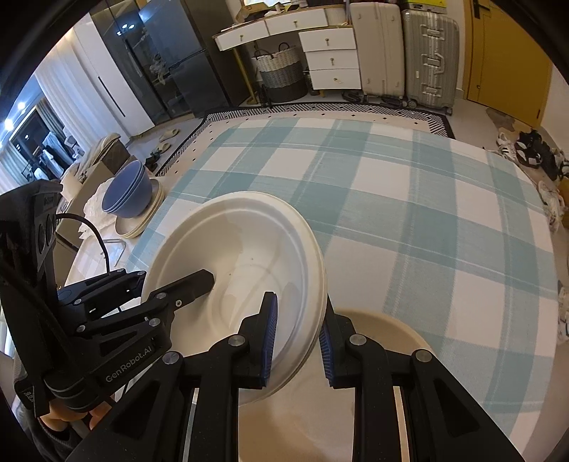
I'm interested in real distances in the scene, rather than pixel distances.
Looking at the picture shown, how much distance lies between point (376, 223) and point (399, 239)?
3.6 centimetres

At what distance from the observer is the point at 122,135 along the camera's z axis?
2355 mm

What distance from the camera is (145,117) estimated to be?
6.890 ft

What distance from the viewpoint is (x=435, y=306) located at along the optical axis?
196 millimetres

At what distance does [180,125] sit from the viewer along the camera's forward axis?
6.469 ft

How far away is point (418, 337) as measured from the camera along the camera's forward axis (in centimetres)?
15.3

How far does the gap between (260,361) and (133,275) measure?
0.452 feet

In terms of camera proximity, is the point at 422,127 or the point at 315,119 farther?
the point at 422,127

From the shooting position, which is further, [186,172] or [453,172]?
[186,172]

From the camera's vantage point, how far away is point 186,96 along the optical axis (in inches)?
65.31

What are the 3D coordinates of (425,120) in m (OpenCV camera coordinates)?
(0.867, -0.838, 1.071)

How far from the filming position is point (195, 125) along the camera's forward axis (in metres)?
1.819

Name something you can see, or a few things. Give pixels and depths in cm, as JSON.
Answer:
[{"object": "beige plate", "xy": [398, 327], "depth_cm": 16.2}]

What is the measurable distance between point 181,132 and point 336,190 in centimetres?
228.0

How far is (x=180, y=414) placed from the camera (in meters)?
0.048

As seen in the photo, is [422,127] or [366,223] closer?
[366,223]

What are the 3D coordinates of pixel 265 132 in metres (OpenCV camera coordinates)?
(-0.064, -0.254, 0.433)
